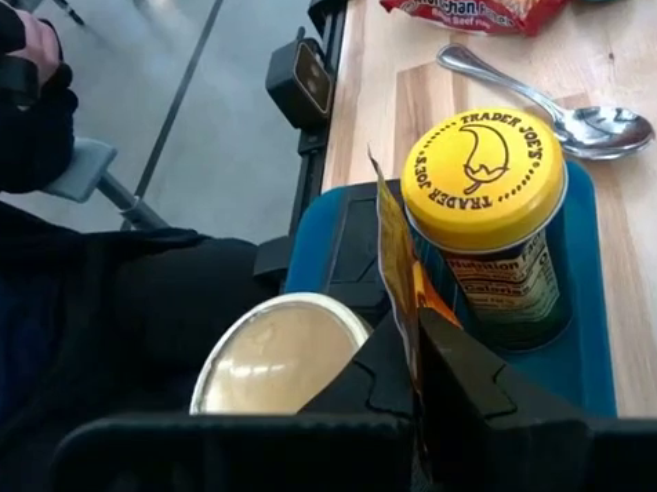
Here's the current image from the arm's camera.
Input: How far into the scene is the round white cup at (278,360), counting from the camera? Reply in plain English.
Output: Approximately 12.5 cm.
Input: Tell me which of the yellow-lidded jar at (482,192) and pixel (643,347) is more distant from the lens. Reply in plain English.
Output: Probably pixel (643,347).
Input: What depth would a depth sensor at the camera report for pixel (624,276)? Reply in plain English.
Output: Close to 19.4 cm.
